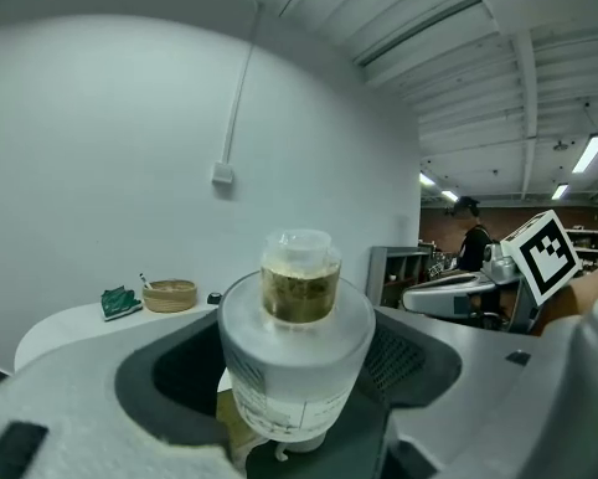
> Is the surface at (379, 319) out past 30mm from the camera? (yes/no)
yes
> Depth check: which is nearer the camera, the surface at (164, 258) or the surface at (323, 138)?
the surface at (164, 258)
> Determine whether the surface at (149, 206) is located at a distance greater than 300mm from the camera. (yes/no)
yes
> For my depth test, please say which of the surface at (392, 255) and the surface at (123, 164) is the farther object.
the surface at (392, 255)
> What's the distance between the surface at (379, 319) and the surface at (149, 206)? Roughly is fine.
approximately 906mm
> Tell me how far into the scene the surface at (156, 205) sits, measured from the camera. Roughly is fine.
approximately 676mm
